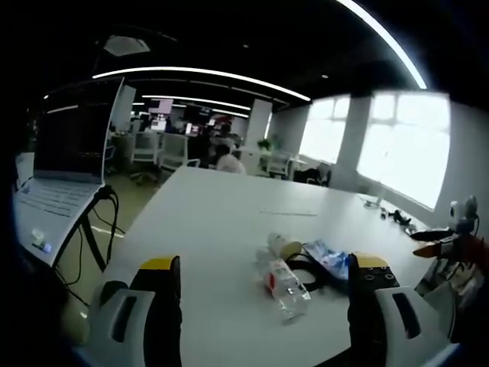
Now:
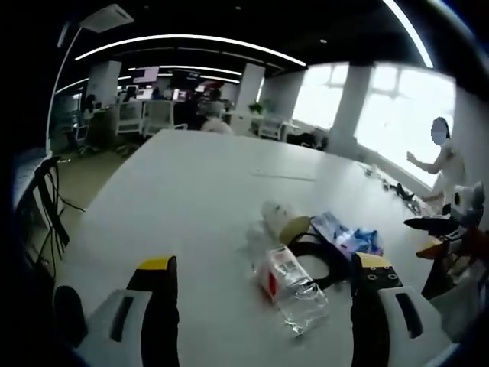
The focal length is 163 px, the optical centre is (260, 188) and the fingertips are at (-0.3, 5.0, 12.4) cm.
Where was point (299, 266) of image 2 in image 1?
[291, 272]
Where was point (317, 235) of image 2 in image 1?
[308, 256]
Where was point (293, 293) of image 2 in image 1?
[287, 288]
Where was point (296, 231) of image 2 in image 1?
[291, 251]
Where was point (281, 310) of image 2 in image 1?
[278, 299]
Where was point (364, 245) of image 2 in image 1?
[339, 261]
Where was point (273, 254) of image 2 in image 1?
[273, 263]
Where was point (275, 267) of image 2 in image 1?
[274, 271]
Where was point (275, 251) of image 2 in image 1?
[275, 261]
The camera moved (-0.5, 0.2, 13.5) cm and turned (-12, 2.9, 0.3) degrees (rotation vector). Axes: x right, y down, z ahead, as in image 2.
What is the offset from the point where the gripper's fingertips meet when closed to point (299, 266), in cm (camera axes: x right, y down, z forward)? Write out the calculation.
Match in image 1: (291, 272)
Lens distortion: too large to triangulate
Depth ≈ 18.7 cm
Right of the camera ≈ 5.0 cm
Down from the camera ≈ 10.0 cm
From the fingertips = (right, down, depth) - fingertips = (5.0, 10.0, 18.7) - (-0.3, 5.0, 12.4) = (5.3, 5.0, 6.3) cm
Between the fingers? no
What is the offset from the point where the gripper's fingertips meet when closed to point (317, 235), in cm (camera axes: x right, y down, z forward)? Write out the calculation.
Match in image 1: (308, 256)
Lens distortion: too large to triangulate
Depth ≈ 29.6 cm
Right of the camera ≈ 11.2 cm
Down from the camera ≈ 9.4 cm
From the fingertips = (right, down, depth) - fingertips = (11.2, 9.4, 29.6) - (-0.3, 5.0, 12.4) = (11.5, 4.4, 17.2) cm
Between the fingers? no
